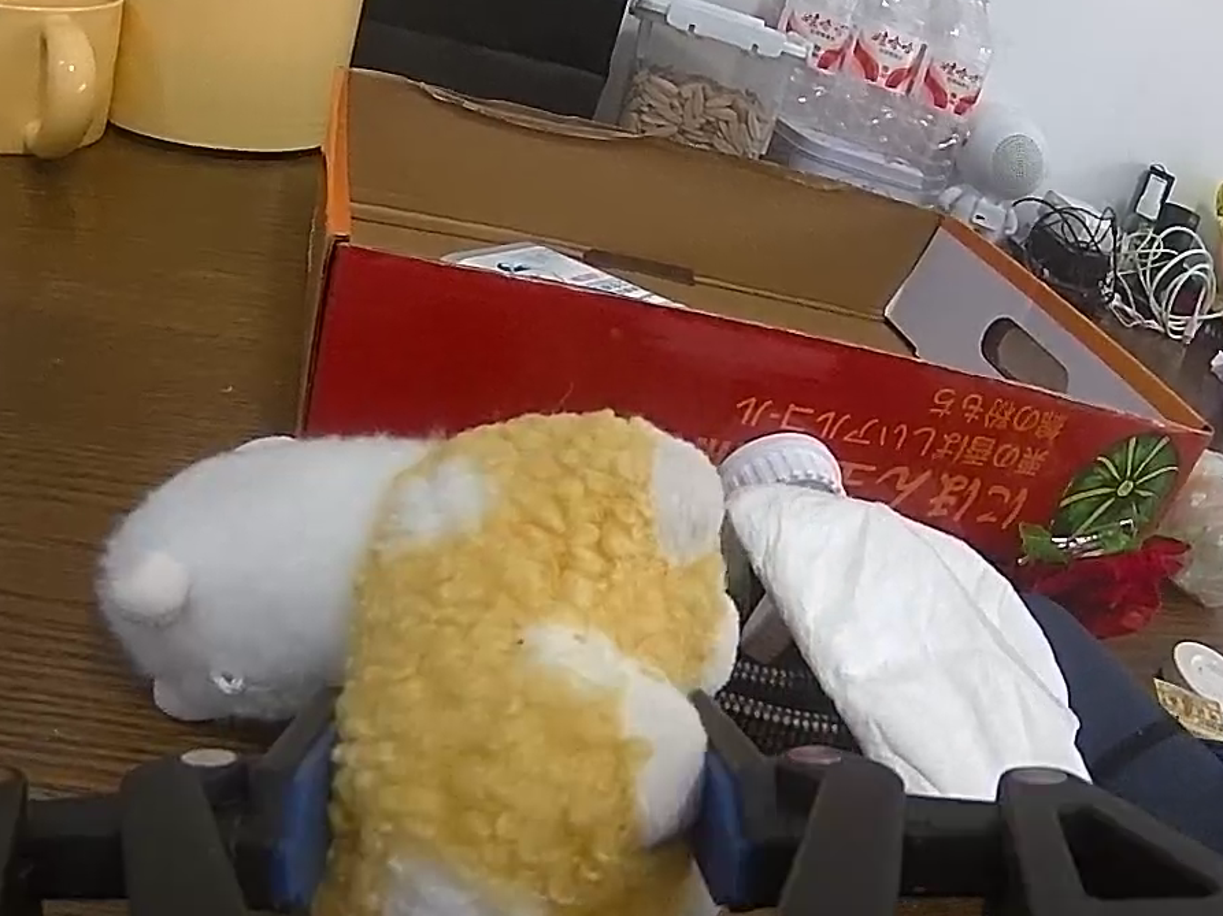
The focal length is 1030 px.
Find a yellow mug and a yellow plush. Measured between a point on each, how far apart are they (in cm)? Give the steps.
Yellow mug: pixel (25, 49), depth ≈ 41.5 cm
Yellow plush: pixel (541, 600), depth ≈ 13.0 cm
Difference in the image plane ≈ 31.6 cm
Depth difference = 41.5 - 13.0 = 28.5 cm
Distance = √(difference in the image plane² + depth difference²) = √(31.6² + 28.5²) = 42.6 cm
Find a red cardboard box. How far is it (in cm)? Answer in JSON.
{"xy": [793, 273], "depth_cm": 52.1}
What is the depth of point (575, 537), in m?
0.136
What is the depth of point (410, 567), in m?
0.136
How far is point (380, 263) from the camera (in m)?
0.246
